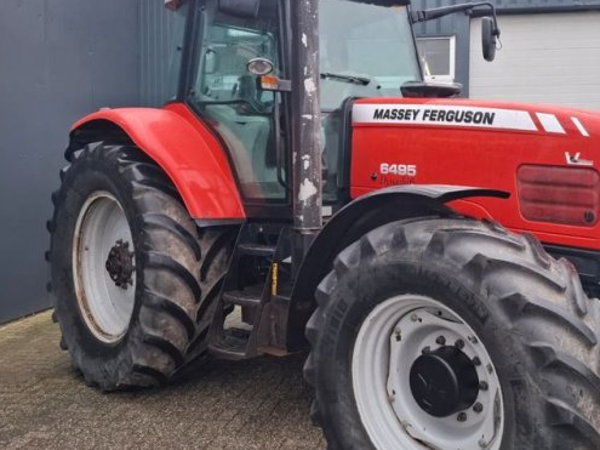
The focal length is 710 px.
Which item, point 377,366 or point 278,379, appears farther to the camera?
point 278,379

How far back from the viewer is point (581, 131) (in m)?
2.87

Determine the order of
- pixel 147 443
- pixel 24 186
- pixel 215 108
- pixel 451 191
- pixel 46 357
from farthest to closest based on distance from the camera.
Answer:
pixel 24 186, pixel 46 357, pixel 215 108, pixel 147 443, pixel 451 191

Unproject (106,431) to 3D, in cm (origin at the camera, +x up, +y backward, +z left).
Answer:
(-106, -379, 99)

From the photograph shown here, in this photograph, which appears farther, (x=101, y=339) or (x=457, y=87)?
(x=101, y=339)

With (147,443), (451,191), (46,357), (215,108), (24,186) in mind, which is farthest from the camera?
(24,186)

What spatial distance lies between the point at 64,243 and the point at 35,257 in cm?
193

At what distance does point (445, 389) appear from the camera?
2611 millimetres

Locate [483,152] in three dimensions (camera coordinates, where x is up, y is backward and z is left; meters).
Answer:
(0.33, -3.14, -0.83)

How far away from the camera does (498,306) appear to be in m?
2.31

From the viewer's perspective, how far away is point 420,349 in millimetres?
2817

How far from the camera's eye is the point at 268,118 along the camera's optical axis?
12.9ft

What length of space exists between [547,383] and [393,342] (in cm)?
76

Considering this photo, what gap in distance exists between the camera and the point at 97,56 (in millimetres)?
7633

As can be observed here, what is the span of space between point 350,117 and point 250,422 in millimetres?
1719

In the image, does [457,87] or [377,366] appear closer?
[377,366]

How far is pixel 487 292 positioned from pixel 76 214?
3211mm

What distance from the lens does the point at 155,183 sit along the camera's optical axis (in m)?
4.21

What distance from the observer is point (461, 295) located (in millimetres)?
2420

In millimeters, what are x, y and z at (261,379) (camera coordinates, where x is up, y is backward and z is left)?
(-989, -4637, 245)

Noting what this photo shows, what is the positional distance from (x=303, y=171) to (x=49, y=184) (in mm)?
4181

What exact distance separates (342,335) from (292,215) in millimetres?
1116

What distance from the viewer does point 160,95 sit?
8.70 metres
